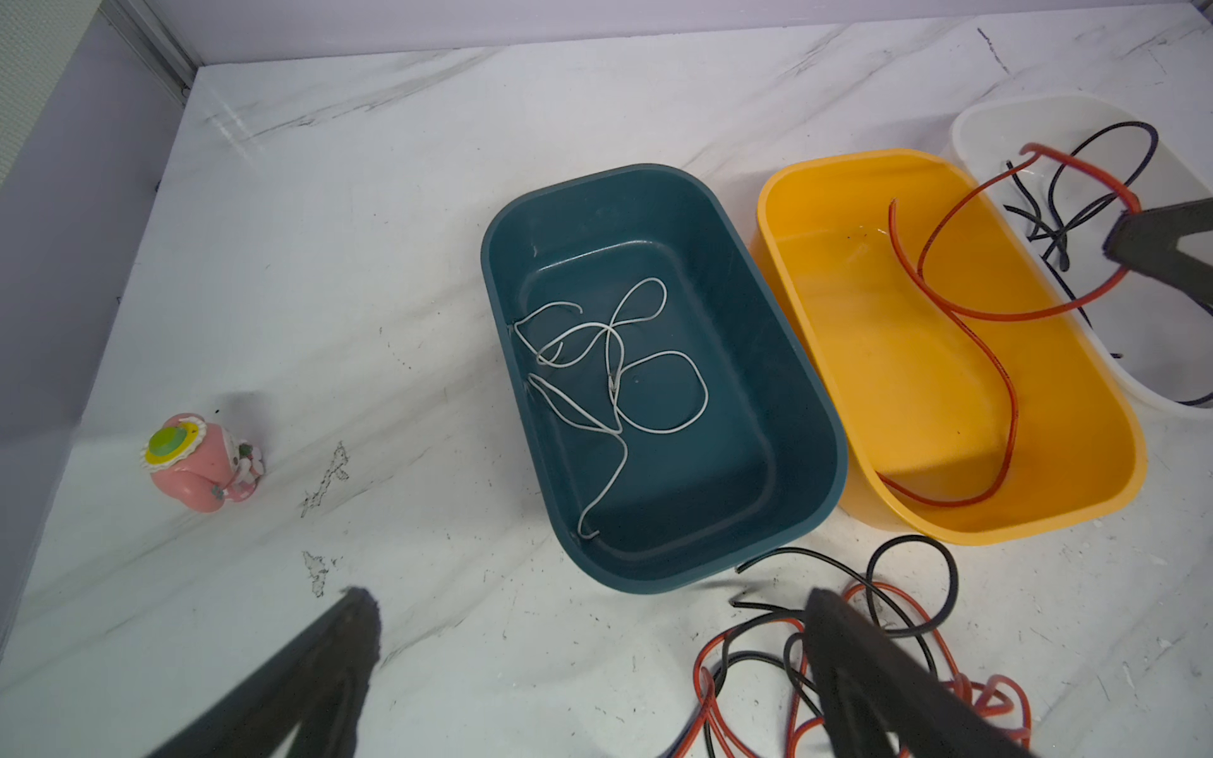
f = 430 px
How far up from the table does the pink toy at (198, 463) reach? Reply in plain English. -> Its top is 5.8 cm up.
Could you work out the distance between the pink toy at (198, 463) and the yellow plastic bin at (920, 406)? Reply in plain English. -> Somewhere around 45.6 cm.
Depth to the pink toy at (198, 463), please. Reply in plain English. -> Depth: 23.6 cm.
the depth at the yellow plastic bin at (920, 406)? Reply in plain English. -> 30.3 cm from the camera.
